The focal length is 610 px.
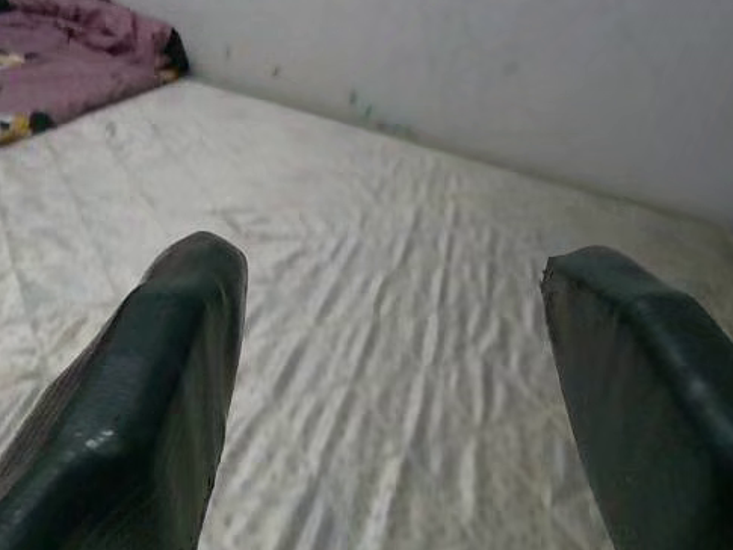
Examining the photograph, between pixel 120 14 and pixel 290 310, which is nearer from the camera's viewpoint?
pixel 290 310

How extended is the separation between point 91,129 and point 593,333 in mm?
1133

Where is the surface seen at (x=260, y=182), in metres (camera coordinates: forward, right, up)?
(1.026, -0.177, 0.155)

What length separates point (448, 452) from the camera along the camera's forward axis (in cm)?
62.4

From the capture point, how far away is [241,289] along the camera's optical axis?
0.099 m

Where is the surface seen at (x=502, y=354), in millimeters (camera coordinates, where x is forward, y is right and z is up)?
(776, 166, -96)

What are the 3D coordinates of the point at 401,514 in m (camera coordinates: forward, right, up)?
(0.550, 0.029, -0.205)

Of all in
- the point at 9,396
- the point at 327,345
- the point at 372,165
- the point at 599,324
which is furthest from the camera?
the point at 372,165

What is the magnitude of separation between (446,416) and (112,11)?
3.778 ft

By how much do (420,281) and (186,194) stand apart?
0.381 m

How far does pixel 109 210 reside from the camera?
2.812ft

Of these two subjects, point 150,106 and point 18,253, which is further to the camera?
point 150,106

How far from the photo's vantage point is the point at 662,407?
68mm

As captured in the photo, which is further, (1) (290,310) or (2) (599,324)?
(1) (290,310)

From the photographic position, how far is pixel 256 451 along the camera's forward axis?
57.0cm

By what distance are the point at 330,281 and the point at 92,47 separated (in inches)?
34.29

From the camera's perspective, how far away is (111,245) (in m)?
0.788

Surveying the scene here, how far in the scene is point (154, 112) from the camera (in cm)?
118.4

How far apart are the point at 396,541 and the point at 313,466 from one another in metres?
0.097

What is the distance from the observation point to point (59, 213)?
824mm

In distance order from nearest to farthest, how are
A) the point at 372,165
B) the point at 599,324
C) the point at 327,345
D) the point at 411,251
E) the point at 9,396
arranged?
the point at 599,324
the point at 9,396
the point at 327,345
the point at 411,251
the point at 372,165

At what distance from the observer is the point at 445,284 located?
88.4cm

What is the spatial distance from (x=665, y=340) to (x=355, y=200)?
0.986 metres
